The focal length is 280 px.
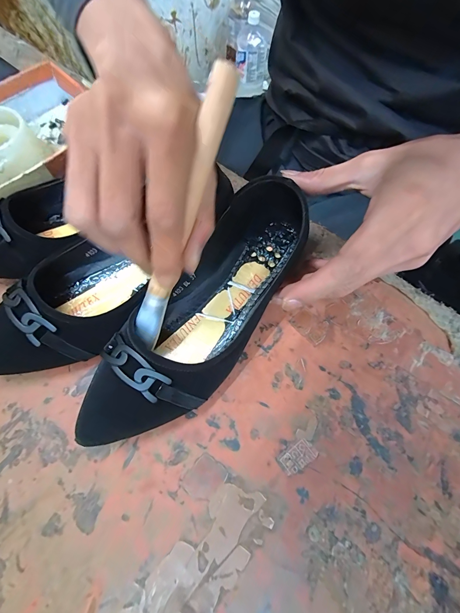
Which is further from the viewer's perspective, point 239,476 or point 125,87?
point 239,476

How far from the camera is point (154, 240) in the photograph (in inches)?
6.08

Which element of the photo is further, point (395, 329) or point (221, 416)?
point (395, 329)

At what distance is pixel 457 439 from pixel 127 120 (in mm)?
293

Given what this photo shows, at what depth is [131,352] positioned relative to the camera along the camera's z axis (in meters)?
0.188

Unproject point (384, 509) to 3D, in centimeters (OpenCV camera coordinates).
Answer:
(10.5, 13.8, 19.0)

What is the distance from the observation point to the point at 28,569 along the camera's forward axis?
0.180 metres

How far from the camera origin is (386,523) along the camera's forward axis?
0.187 m

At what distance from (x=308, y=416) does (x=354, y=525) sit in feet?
0.236

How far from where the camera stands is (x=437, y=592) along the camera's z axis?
0.174 metres

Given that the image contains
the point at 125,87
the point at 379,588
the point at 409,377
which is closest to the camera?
the point at 125,87

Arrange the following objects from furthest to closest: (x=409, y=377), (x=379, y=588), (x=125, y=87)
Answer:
(x=409, y=377), (x=379, y=588), (x=125, y=87)

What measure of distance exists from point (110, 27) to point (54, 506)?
1.042 feet

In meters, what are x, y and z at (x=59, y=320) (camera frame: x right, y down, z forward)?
(-0.122, 0.010, 0.199)

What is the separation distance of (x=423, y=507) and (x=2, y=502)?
0.954 feet

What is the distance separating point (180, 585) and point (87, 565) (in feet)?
0.204

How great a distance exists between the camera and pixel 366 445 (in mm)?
205

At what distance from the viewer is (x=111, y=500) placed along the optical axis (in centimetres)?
19.4

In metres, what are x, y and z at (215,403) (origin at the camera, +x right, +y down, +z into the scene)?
(-0.011, 0.075, 0.217)

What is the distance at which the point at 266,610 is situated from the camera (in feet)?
0.564

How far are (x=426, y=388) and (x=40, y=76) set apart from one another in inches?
19.76

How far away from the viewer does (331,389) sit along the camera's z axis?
8.67 inches

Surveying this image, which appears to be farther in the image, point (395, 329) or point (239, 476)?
point (395, 329)
